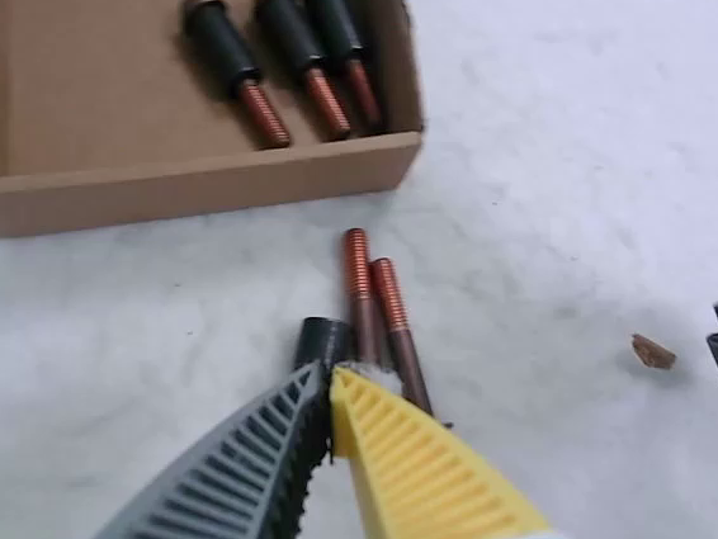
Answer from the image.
[request] Distance from point (83, 140) to point (267, 184)?
a) 0.039 meters
b) 0.072 meters
[reply] b
[request] farther from camera: point (522, 129) or point (523, 476)?
a) point (523, 476)
b) point (522, 129)
[reply] b
[request] what is distance of point (267, 184) to the camera
a) 0.400 meters
b) 0.206 meters
c) 1.502 meters
d) 0.775 meters
[reply] b
[request] Can you estimate how far point (522, 129) is from point (694, 351)?
a) 0.222 meters
b) 0.124 meters
c) 0.069 meters
d) 0.400 meters
[reply] b
